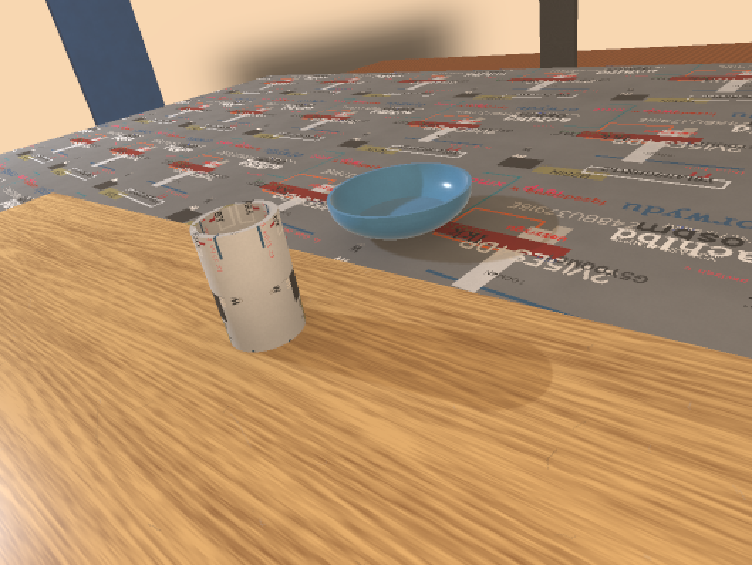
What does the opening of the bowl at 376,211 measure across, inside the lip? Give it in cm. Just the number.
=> 7.7
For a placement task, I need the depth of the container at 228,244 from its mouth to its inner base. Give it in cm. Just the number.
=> 4.8
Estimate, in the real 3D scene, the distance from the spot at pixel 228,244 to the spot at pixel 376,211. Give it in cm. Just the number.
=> 13.7
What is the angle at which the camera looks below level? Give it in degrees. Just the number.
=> 30
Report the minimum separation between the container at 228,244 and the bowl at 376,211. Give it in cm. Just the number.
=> 5.2
